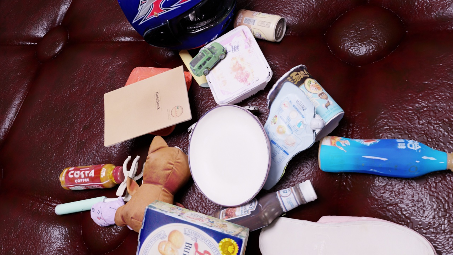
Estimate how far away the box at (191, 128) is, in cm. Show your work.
Edges: (189, 134), (257, 106)
Actual span: about 15.8 cm
Apparent span = sqrt((257 - 189)^2 + (134 - 106)^2) = 74 px
Focal length: about 320 px
Distance = focal length * actual span / apparent span = 320 * 15.8 / 74 = 68.3 cm
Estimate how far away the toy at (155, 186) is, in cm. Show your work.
Edges: (175, 147), (124, 226)
Actual span: about 19.5 cm
Apparent span = sqrt((175 - 124)^2 + (226 - 147)^2) = 94 px
Distance = focal length * actual span / apparent span = 320 * 19.5 / 94 = 66.4 cm
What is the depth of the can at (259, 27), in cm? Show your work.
Edges: (234, 20), (285, 30)
Actual span: about 12.4 cm
Apparent span = sqrt((285 - 234)^2 + (30 - 20)^2) = 52 px
Distance = focal length * actual span / apparent span = 320 * 12.4 / 52 = 76.3 cm
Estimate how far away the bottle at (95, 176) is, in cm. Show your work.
Edges: (59, 179), (123, 173)
Actual span: about 15.6 cm
Apparent span = sqrt((123 - 59)^2 + (179 - 173)^2) = 64 px
Distance = focal length * actual span / apparent span = 320 * 15.6 / 64 = 78.0 cm
